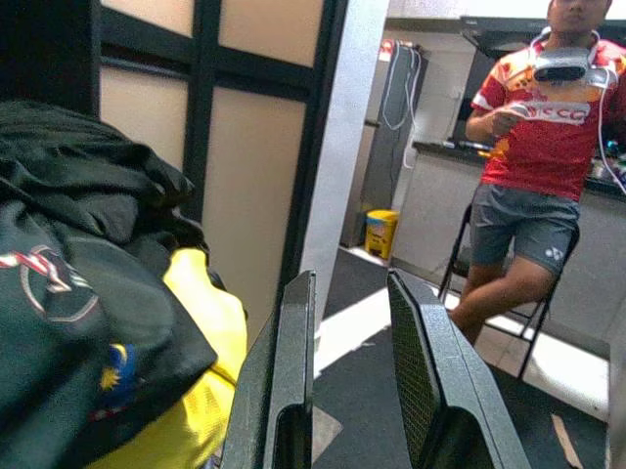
Compare the depth of point (538, 238) and point (433, 398); which is closer to the camera?
(A) point (433, 398) (B) point (538, 238)
Answer:
A
Along the viewing direction, how far away is point (229, 46)?
(A) 15.8 inches (B) 34.0 inches
Answer:
B
Find the depth of point (586, 105).
(A) 23.2 inches (B) 87.7 inches (C) 170.5 inches (D) 45.1 inches
Answer:
D
Along the viewing direction, how far away is point (171, 360)?
(A) 7.5 inches (B) 14.1 inches
Answer:
A
